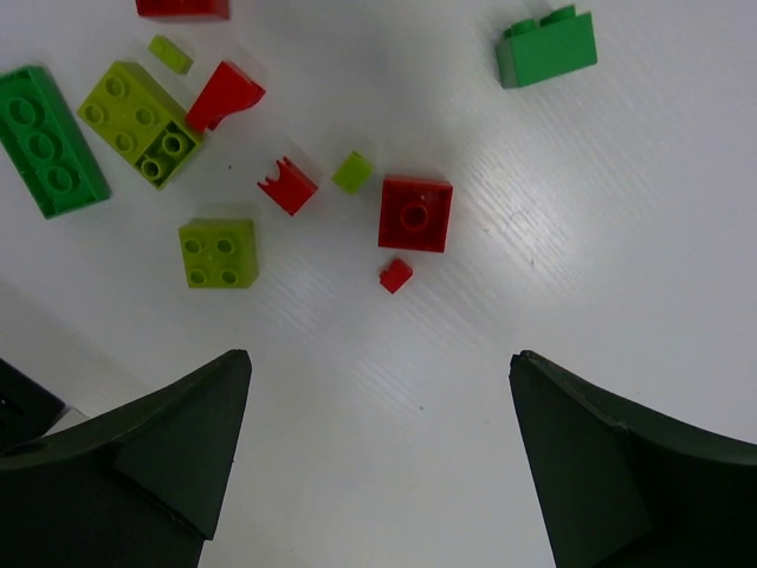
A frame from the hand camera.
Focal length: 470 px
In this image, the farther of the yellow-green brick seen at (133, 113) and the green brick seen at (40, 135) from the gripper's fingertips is the green brick.
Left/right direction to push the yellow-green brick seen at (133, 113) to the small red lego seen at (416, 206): right.
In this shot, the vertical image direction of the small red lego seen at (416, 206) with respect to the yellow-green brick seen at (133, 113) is down.
